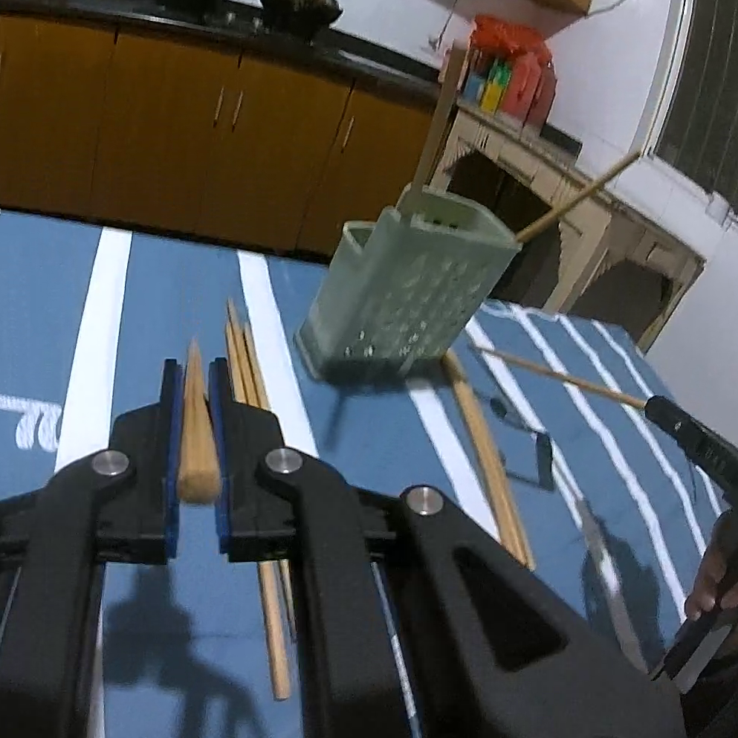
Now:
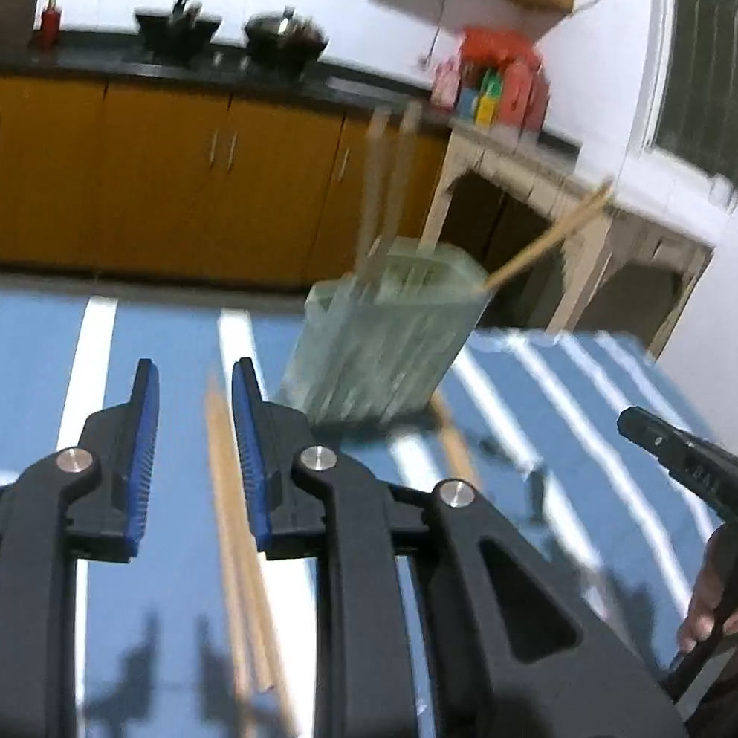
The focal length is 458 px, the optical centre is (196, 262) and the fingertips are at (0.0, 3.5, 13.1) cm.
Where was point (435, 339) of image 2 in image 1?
[462, 288]
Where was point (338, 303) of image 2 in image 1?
[379, 230]
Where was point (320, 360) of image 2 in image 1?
[353, 294]
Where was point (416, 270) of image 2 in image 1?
[446, 214]
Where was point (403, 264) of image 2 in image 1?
[434, 206]
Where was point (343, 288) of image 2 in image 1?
[384, 218]
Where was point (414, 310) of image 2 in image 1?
[448, 250]
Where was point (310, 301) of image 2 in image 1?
[344, 235]
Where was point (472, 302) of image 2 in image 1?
[505, 248]
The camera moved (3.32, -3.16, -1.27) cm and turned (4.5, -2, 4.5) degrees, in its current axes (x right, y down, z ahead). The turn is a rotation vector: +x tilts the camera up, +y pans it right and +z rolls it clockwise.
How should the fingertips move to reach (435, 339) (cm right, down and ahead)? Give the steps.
Match in image 1: (462, 288)
Lens distortion: too large to triangulate
Depth ≈ 29.9 cm
Right of the camera ≈ 17.6 cm
Down from the camera ≈ 5.6 cm
From the fingertips = (right, down, depth) - fingertips = (17.6, 5.6, 29.9) - (0.0, 3.5, 13.1) = (17.6, 2.1, 16.8) cm
Between the fingers? no
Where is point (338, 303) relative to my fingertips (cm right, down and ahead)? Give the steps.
Match in image 1: (379, 230)
Lens distortion: too large to triangulate
Depth ≈ 27.9 cm
Right of the camera ≈ 9.0 cm
Down from the camera ≈ 2.6 cm
From the fingertips = (right, down, depth) - fingertips = (9.0, 2.6, 27.9) - (0.0, 3.5, 13.1) = (9.0, -0.9, 14.8) cm
Between the fingers? no
